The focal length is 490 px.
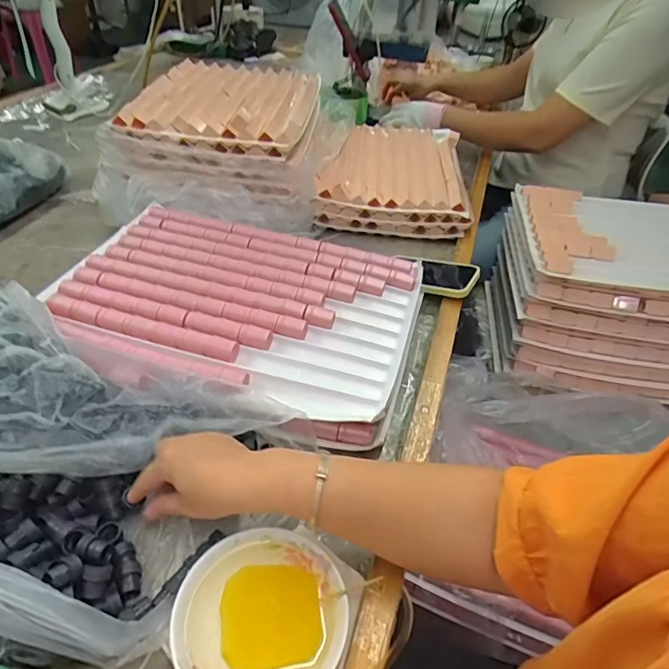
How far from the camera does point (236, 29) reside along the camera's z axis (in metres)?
1.74

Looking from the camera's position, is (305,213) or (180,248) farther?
(305,213)

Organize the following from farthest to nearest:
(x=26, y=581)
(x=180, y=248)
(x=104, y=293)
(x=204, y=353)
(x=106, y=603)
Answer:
(x=180, y=248) → (x=104, y=293) → (x=204, y=353) → (x=106, y=603) → (x=26, y=581)

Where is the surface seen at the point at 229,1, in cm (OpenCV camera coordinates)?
(-36.8, -116.2, 170.3)

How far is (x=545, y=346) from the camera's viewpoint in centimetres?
84.4

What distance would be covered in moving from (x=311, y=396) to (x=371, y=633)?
22.5 cm

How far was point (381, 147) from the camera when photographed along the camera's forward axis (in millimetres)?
1002

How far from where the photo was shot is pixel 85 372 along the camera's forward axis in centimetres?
47.1

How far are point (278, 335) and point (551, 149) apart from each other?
35.02 inches

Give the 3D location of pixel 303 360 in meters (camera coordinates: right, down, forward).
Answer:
(-0.035, 0.029, 0.552)

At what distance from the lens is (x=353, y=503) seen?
377 millimetres

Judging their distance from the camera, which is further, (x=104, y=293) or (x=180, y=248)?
(x=180, y=248)

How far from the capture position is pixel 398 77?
1255 mm

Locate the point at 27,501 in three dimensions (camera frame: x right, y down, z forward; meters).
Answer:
(-0.273, 0.148, 0.432)

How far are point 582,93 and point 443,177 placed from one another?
38.0 cm

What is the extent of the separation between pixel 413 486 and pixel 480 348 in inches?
25.45

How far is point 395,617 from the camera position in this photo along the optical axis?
1.288ft

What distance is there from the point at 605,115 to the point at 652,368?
1.874 feet

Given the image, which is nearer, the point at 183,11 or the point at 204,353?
the point at 204,353

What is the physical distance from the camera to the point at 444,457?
2.473ft

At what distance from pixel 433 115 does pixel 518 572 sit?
1.10 meters

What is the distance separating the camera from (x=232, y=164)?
2.509 ft

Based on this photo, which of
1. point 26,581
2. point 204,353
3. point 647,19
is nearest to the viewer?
point 26,581
